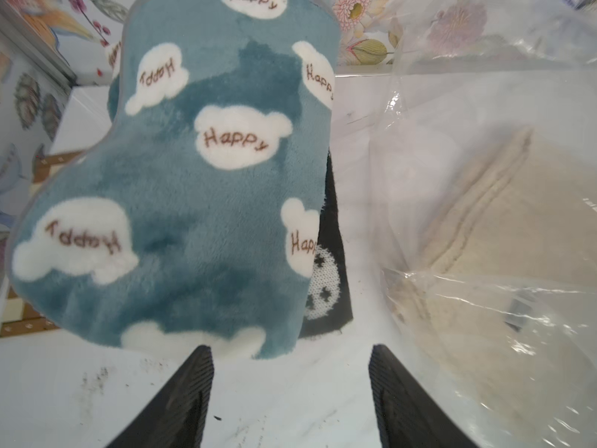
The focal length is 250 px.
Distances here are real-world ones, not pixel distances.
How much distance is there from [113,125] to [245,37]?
0.405 ft

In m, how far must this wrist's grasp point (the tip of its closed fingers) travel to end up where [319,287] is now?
0.13

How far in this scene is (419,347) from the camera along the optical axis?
12.01 inches

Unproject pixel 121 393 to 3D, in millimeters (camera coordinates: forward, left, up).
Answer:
(306, 216, -194)

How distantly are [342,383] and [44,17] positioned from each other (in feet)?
2.23

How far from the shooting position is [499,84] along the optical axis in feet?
1.35

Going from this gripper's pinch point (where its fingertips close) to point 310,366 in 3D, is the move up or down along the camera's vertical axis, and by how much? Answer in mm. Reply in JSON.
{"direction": "down", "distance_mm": 111}

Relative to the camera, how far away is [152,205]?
158mm

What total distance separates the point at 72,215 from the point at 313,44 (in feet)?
0.72

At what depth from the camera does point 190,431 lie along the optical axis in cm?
8.1

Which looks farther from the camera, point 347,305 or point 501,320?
point 501,320

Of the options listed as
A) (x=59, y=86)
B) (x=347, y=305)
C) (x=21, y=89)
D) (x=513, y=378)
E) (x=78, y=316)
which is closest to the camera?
(x=78, y=316)

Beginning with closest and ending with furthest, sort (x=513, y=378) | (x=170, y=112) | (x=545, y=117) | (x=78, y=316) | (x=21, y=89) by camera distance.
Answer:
(x=78, y=316), (x=170, y=112), (x=513, y=378), (x=545, y=117), (x=21, y=89)

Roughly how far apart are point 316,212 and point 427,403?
149mm

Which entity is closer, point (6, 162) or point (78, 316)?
point (78, 316)

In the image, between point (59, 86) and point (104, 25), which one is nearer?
point (104, 25)

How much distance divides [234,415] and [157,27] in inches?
14.72

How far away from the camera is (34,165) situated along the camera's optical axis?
44.5 cm

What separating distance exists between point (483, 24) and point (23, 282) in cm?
63.7

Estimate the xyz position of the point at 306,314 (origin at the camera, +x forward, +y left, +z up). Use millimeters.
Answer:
(220, -6, -73)

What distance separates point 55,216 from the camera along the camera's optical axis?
0.496 ft

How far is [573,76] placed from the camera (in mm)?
410

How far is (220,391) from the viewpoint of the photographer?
0.30 m

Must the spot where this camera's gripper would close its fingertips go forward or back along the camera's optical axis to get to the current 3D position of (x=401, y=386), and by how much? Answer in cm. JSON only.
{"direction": "back", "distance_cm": 2.3}

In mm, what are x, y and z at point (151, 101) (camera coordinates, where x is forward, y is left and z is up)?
(183, 110, 85)

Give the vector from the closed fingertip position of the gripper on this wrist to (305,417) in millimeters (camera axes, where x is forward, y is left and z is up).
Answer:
(195, -9, -159)

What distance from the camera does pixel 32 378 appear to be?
0.31 metres
